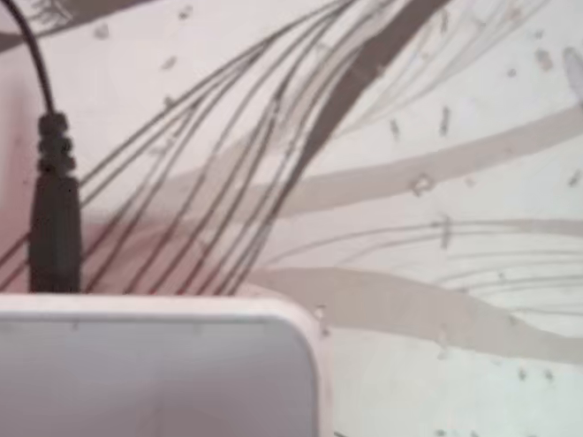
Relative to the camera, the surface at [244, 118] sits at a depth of 11.5 cm.
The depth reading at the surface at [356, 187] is 12.3 cm.
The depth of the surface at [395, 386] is 12.0 cm.
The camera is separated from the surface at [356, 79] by 12.6 cm.
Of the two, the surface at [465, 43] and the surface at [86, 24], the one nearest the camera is the surface at [86, 24].
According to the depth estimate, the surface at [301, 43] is 12.2 cm from the camera.
